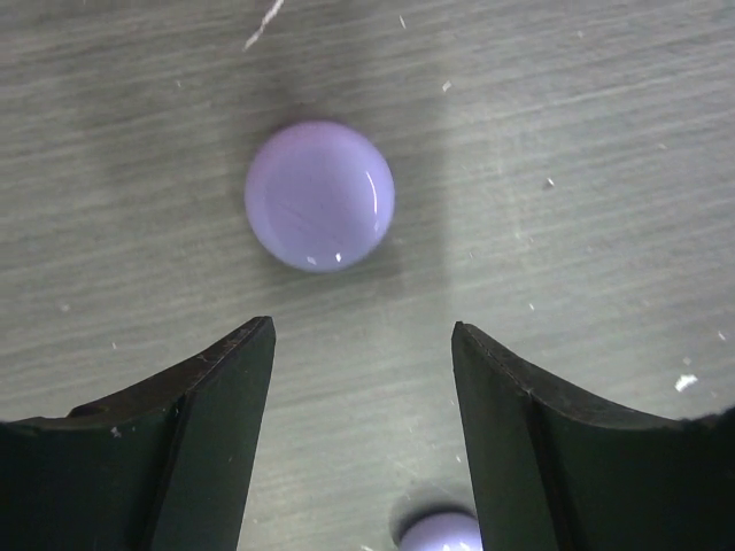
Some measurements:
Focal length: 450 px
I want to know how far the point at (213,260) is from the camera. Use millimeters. 166 mm
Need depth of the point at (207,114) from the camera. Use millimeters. 146 mm
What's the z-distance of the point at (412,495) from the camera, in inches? 8.9 in
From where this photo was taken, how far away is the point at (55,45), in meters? 0.134 m
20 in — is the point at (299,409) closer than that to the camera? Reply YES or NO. YES
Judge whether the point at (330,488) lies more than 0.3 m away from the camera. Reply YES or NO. NO
